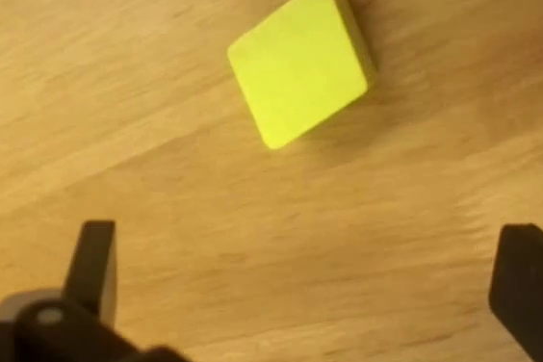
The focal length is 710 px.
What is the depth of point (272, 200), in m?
0.214
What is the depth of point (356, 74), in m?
0.167
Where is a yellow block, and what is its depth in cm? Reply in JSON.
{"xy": [298, 58], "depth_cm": 17.1}
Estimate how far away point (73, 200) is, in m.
0.238
